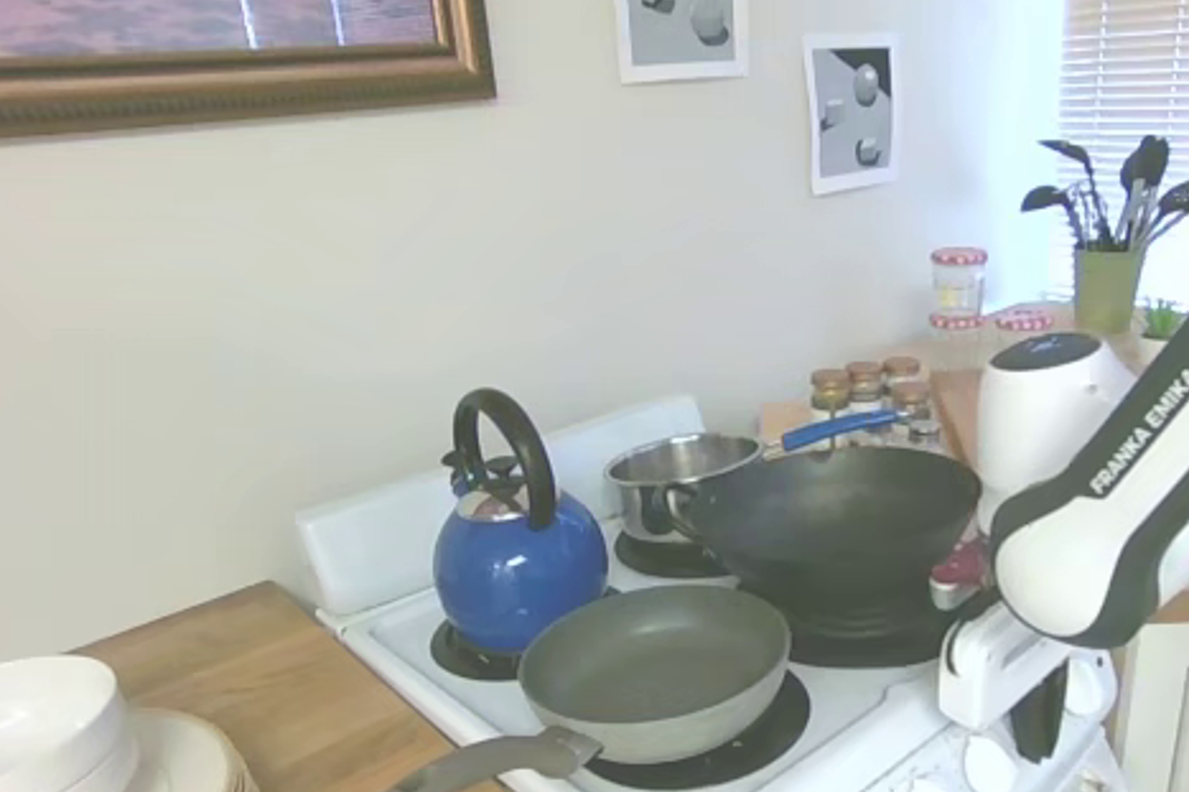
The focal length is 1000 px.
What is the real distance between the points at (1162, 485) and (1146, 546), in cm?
3.5
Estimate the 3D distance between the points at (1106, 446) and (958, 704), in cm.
26.0
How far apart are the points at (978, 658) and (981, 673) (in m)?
0.012
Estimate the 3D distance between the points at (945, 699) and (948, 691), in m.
0.008
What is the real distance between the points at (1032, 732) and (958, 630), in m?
0.165
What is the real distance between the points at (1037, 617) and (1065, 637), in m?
0.018
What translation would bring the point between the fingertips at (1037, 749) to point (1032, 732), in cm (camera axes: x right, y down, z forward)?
-1.3, -2.1, -2.6
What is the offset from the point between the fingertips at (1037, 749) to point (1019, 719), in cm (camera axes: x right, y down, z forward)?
-2.2, -3.0, -2.3
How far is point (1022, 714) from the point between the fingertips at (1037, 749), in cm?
5.1
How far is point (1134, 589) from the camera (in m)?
0.514
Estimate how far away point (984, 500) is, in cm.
68.7
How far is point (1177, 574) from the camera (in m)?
0.536
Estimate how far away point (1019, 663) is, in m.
0.701
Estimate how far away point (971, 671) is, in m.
0.672
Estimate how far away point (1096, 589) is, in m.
0.522
